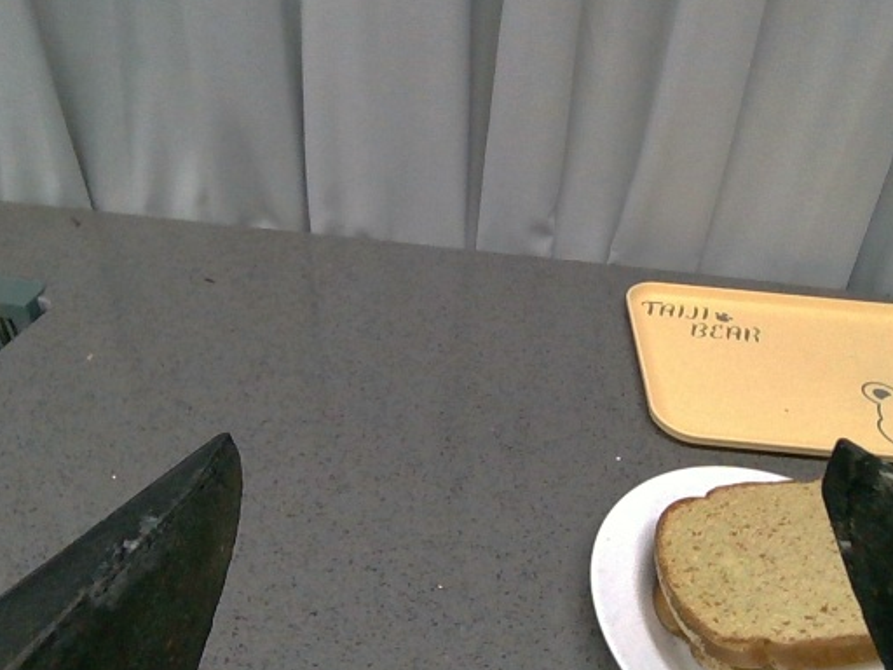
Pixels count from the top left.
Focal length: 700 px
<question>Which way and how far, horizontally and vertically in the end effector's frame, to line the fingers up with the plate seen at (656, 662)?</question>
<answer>right by 88 mm; down by 245 mm</answer>
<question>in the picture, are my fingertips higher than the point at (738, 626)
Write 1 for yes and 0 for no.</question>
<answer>1</answer>
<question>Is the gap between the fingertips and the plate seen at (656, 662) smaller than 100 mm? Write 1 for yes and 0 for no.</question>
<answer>0</answer>
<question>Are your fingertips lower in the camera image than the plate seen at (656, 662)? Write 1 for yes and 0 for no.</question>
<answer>0</answer>
